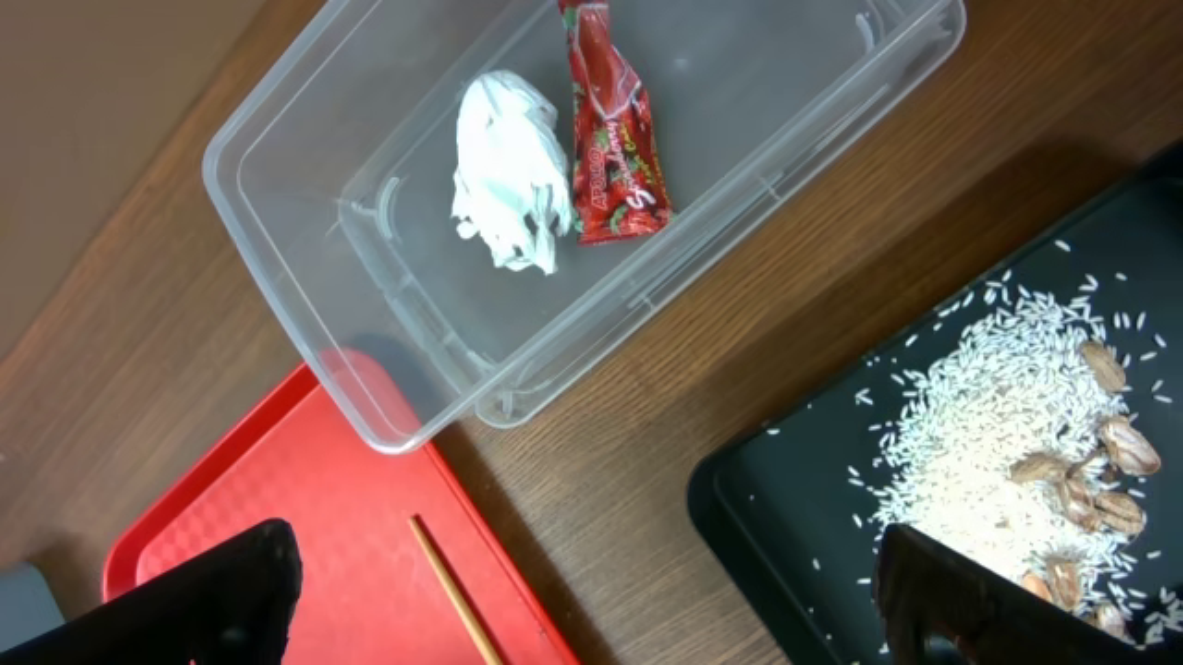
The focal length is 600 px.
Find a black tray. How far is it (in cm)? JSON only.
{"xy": [773, 497], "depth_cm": 30.5}
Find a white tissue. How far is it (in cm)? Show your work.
Position in the image: (511, 159)
Edges: (509, 268), (519, 78)
Span in pixels = √((519 - 509)² + (268 - 78)²) = 190 px
Physical span ≈ 10.1 cm
Depth = focal length × physical span / span in pixels = 600 × 10.1 / 190 = 31.9 cm
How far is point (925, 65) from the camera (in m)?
0.284
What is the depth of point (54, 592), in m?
0.470
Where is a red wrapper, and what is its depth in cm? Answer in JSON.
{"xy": [621, 200], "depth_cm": 31.1}
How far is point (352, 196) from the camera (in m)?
0.372
